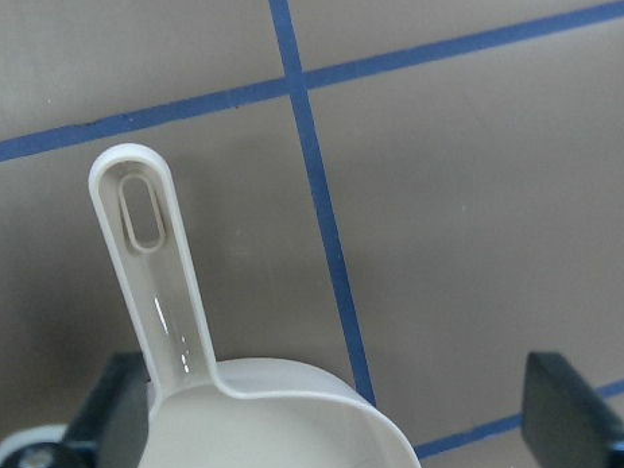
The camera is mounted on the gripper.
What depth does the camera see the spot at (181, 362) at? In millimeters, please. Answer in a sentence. The distance between the camera and the spot at (181, 362) comes out to 343 millimetres.
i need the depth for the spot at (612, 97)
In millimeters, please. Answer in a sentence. The distance between the lens and the spot at (612, 97) is 371 millimetres.
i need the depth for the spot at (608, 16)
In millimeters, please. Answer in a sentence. Relative to the camera, the spot at (608, 16) sits at a depth of 366 millimetres.
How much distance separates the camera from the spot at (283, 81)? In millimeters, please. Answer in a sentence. The camera sees the spot at (283, 81) at a depth of 327 millimetres.
